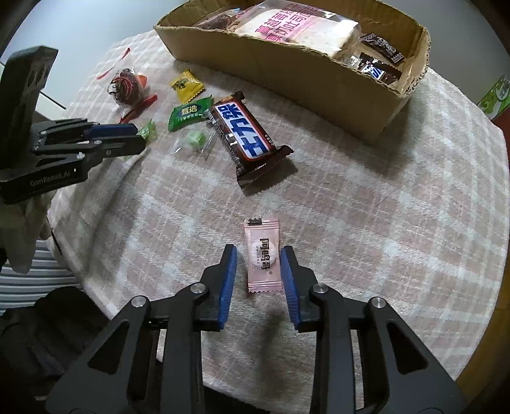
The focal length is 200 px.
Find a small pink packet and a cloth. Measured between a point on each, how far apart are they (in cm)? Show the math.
Small pink packet: pixel (261, 231), depth ≈ 12.8 cm
Cloth: pixel (404, 220), depth ≈ 11.5 cm
Gap in the image plane ≈ 10.7 cm
Depth gap = 12.8 - 11.5 = 1.3 cm
Straight-line distance = sqrt(gap in the image plane^2 + depth gap^2) = sqrt(10.7^2 + 1.3^2) = 10.8 cm
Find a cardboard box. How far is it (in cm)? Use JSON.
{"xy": [356, 102], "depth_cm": 9.8}
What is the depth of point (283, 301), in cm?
11.8
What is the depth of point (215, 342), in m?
0.12
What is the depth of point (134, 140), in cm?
14.7
